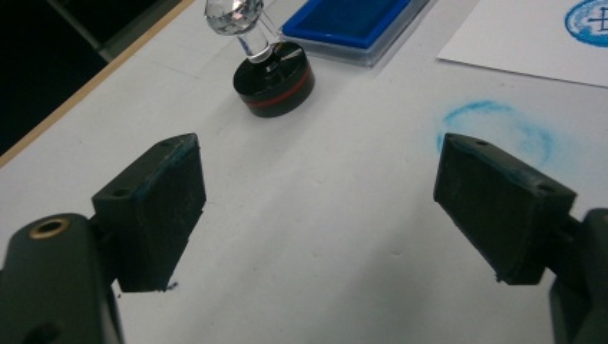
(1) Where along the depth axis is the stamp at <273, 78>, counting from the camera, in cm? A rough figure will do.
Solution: Approx. 19cm
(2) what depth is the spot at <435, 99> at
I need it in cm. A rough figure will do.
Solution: Approx. 17cm
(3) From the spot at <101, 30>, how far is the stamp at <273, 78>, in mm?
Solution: Approx. 1562mm
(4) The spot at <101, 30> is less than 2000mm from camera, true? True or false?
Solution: True
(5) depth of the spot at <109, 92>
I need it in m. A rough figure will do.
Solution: Approx. 0.33m
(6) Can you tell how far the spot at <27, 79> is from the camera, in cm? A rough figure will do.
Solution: Approx. 129cm
